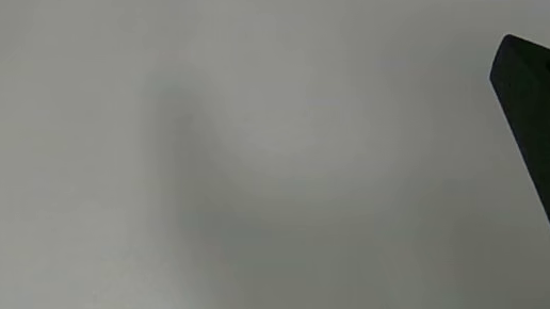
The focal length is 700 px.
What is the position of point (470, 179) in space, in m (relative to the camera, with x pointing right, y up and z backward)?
(0.058, -0.007, -0.221)

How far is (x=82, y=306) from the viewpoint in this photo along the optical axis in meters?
0.21

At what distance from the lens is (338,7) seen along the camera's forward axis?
23.3cm

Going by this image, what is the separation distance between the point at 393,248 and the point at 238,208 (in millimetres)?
48

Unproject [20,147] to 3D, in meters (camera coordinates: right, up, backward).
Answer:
(-0.085, 0.002, -0.224)

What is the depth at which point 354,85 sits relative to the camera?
0.23 m

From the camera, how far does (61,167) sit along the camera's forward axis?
222mm

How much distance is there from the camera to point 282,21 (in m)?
0.23

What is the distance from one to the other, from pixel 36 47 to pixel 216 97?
6.6 centimetres

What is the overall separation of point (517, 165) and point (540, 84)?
0.385ft

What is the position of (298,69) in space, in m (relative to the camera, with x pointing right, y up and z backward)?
(0.007, 0.028, -0.229)

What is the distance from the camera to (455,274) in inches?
8.45

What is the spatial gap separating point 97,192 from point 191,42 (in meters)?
0.06

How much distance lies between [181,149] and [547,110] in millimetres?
135

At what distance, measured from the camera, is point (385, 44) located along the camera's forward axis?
230 mm

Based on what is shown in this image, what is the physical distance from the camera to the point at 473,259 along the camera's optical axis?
8.49 inches

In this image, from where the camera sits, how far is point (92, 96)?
228 mm

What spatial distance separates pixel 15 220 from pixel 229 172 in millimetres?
71
